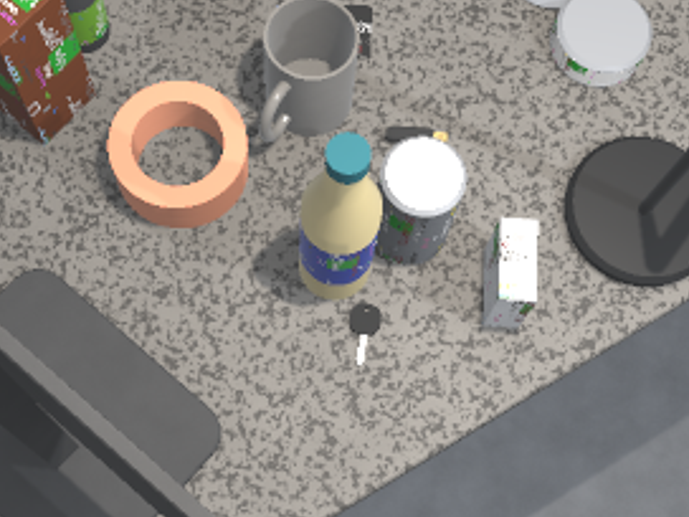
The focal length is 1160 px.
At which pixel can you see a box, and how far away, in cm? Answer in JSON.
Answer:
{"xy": [510, 272], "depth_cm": 90.7}

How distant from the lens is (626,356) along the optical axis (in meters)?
1.907

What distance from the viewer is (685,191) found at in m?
1.002

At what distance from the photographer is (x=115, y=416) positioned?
0.923m

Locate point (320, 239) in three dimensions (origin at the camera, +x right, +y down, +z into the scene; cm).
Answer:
(-1.7, -1.4, 84.7)

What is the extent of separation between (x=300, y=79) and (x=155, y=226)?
18.0 centimetres

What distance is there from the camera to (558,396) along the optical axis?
1880 mm

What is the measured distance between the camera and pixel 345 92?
0.973 meters

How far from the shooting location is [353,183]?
777 millimetres

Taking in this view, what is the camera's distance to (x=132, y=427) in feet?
3.022

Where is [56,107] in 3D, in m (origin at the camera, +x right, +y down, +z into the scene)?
(-0.240, -0.126, 0.979)

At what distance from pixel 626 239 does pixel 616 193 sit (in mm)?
42

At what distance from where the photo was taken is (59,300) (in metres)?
0.952
